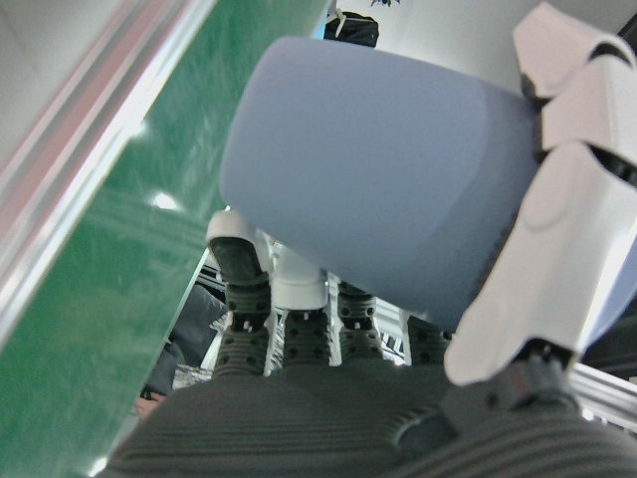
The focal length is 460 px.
What's the depth to the cup at [389, 189]? Answer in a sentence. -> The cup at [389, 189] has a depth from the camera of 10.9 cm.
Which is nearer in depth, point [233, 407] or point [517, 423]? Answer in a sentence. -> Point [233, 407] and point [517, 423] differ in depth, and the closer of them is point [517, 423].
Which sits in front relative to the camera, point [452, 390] or point [530, 132]? Answer in a sentence. -> Between point [452, 390] and point [530, 132], the lens is nearest to point [452, 390].
Can you tell how far point [478, 350] is from the camera? Answer in a sentence. -> Along the camera's viewing axis, point [478, 350] is 8.2 cm out.
camera to point [311, 189] distance pls
Answer in a sentence. -> The distance from the camera to point [311, 189] is 11.6 cm.
Give me the depth of point [295, 119]. Answer in a sentence. -> Judging by eye, point [295, 119] is 11.6 cm from the camera.
